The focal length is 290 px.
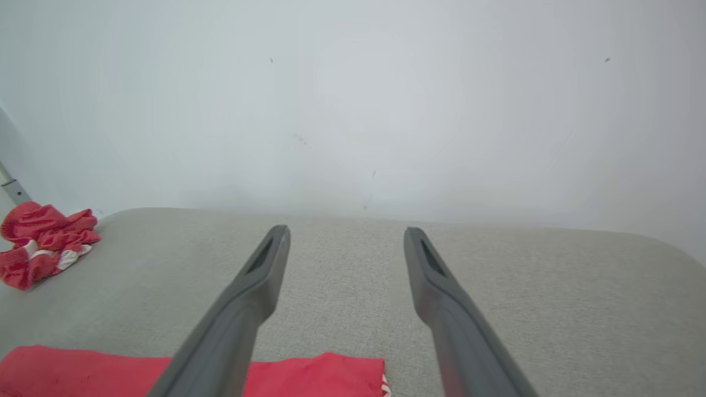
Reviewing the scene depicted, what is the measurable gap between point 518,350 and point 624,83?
1.487ft

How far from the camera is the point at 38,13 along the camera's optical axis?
65.7cm

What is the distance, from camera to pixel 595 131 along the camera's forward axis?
49.0 centimetres

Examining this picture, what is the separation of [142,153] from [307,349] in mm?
818

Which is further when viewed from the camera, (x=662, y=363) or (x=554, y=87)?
(x=554, y=87)

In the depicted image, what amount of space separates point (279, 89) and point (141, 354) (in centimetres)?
49.8

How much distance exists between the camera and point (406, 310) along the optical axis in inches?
12.55

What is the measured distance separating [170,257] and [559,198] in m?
0.703

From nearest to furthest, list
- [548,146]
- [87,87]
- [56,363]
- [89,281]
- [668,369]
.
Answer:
[668,369] < [56,363] < [89,281] < [548,146] < [87,87]

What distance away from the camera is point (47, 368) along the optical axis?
0.964 feet

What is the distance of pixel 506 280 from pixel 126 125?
958 mm

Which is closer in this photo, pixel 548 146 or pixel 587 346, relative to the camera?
pixel 587 346

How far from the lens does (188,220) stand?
557mm

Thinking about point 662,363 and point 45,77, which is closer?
point 662,363

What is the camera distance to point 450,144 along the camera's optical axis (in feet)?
1.877

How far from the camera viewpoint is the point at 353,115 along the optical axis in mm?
591

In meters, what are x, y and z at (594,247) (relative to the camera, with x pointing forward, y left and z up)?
(0.392, -0.326, -0.067)

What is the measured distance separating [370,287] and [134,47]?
0.746 m

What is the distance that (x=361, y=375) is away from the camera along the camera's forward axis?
246 mm

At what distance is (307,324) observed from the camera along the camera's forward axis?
0.316 metres

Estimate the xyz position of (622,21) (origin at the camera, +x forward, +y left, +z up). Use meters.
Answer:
(0.402, -0.391, 0.256)

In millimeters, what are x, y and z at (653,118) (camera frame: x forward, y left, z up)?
(455, -487, 130)

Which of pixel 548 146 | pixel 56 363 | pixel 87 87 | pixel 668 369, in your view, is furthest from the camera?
pixel 87 87
